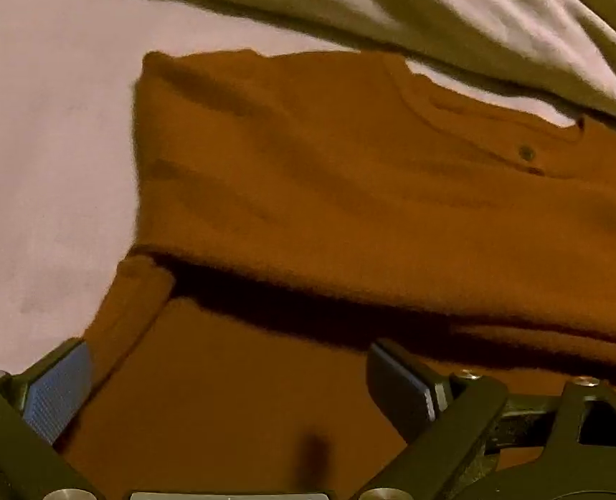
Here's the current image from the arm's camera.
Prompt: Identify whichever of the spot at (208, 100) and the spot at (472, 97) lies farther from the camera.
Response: The spot at (472, 97)

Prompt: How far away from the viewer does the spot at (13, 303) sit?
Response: 19.8 cm

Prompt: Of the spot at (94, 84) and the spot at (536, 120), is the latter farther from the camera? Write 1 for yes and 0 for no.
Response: 1

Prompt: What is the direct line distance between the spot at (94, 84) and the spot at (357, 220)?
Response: 18.5 cm

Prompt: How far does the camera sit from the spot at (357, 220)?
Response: 25.5 cm

